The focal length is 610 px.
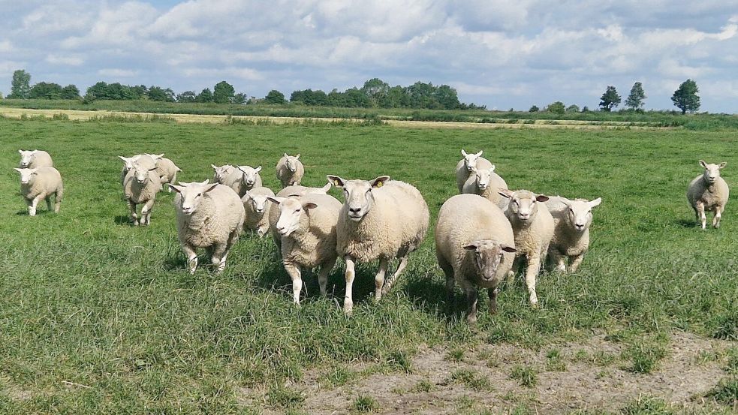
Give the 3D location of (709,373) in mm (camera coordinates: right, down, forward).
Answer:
(3117, 1521, 5547)

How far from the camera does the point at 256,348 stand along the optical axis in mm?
6012

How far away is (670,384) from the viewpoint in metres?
5.36

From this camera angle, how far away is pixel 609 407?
16.3 feet

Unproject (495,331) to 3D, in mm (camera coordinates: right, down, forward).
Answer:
(1365, 1333, 6512)

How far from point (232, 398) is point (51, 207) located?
1332cm

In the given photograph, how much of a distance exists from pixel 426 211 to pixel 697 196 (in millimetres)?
8458

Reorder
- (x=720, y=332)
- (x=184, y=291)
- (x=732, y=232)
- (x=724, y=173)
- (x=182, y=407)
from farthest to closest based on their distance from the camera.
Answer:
(x=724, y=173), (x=732, y=232), (x=184, y=291), (x=720, y=332), (x=182, y=407)

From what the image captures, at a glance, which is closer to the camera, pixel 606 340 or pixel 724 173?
pixel 606 340

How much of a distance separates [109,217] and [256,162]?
10866 mm

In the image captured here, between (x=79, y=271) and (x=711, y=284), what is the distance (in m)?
8.29

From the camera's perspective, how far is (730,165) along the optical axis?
2325 centimetres

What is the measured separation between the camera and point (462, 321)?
6660 millimetres

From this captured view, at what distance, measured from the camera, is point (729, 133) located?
127 ft

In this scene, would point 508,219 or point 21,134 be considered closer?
point 508,219

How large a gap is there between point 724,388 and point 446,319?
2.77m

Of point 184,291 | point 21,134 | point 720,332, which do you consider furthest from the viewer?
point 21,134

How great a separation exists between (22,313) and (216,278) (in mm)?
2264

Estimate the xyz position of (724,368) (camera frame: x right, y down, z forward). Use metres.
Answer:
(3.27, 1.48, 5.55)

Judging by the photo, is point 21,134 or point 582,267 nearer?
point 582,267

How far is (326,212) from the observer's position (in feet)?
26.2

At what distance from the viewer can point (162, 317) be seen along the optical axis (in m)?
6.63

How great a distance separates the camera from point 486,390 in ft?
17.6
